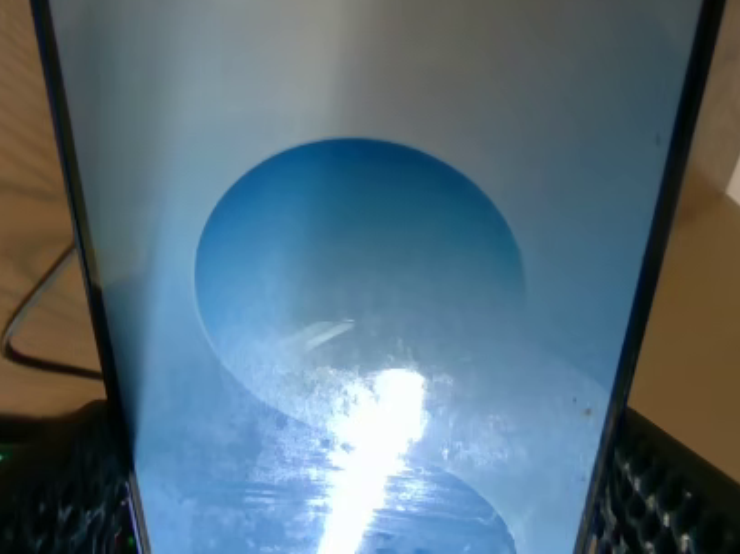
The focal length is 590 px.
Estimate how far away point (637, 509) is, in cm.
8.0
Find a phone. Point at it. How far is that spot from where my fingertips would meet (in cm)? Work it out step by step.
Where the fingertips would meet: at (360, 436), depth ≈ 9.5 cm
Phone: at (375, 84), depth ≈ 6.7 cm
Forward = object depth − fingertip depth = 6.7 − 9.5 = -2.8 cm
Right of the fingertips ≈ 0.2 cm
Down from the fingertips ≈ -5.0 cm
Distance = √(forward² + right² + down²) = √((-2.8)² + 0.2² + (-5.0)²) = 5.7 cm
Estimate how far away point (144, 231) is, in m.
0.075
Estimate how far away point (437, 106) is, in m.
0.067
